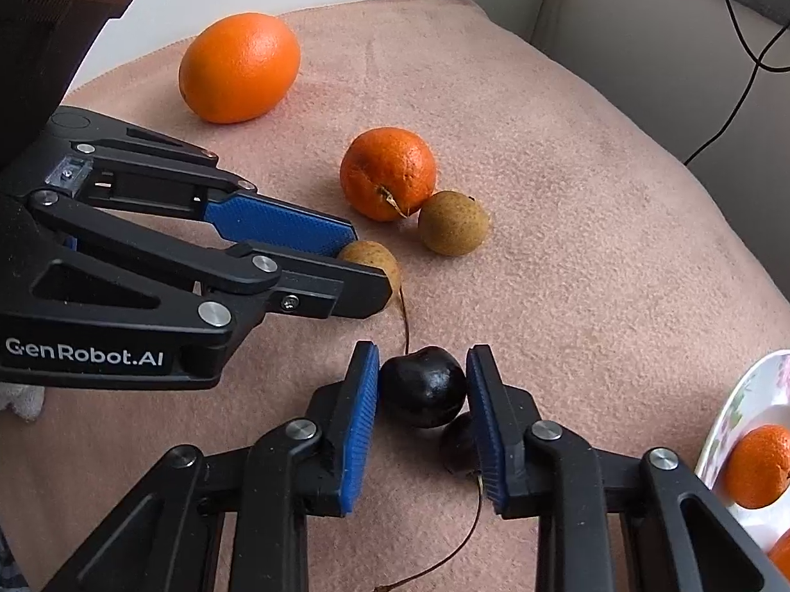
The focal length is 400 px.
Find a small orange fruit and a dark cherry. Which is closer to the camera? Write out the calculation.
Small orange fruit: pixel (388, 170), depth: about 15.4 cm
Dark cherry: pixel (423, 387), depth: about 11.3 cm
Comparison: 11.3 < 15.4
Closer: dark cherry
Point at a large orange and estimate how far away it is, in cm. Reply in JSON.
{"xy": [238, 68], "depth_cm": 17.1}
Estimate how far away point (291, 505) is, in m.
0.056
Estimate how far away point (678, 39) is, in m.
0.283
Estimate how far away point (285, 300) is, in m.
0.100
